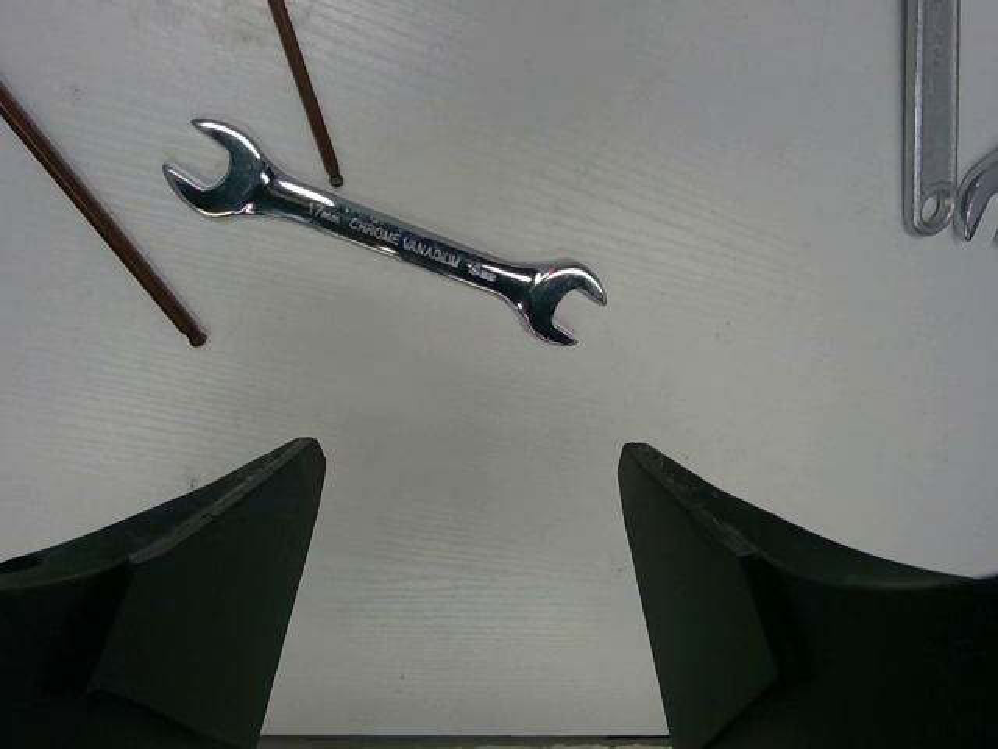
> If you widened the canvas to add room next to the silver open-end wrench at (x=385, y=234) on the side away from the adjustable wrench at (x=931, y=117), which edge would you extend, left or right? Answer in JSON.
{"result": "left"}
> Cutting the photo along a vertical line between the adjustable wrench at (x=931, y=117) and the silver open-end wrench at (x=385, y=234), which half, left or right, would the adjustable wrench at (x=931, y=117) end up in? Answer in JSON.
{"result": "right"}
